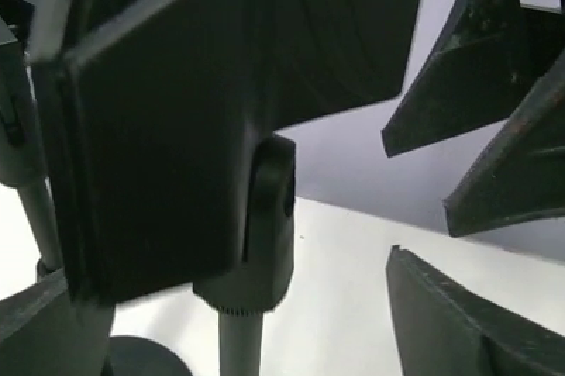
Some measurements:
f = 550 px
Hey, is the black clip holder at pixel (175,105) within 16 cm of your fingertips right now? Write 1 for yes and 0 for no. 1
